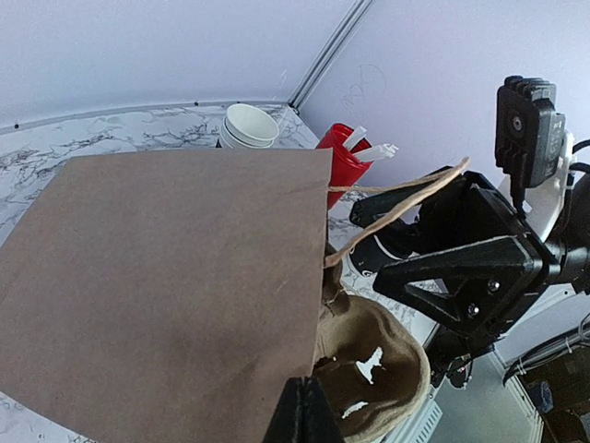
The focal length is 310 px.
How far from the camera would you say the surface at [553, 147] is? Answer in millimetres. 114 mm from the camera.
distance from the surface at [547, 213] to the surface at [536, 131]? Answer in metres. Straight line: 0.058 m.
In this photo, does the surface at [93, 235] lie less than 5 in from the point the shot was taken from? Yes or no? no
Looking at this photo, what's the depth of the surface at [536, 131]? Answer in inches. The depth is 4.4 in.
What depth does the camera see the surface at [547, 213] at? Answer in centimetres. I'd estimate 14.2 cm.
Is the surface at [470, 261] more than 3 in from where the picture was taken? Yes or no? yes
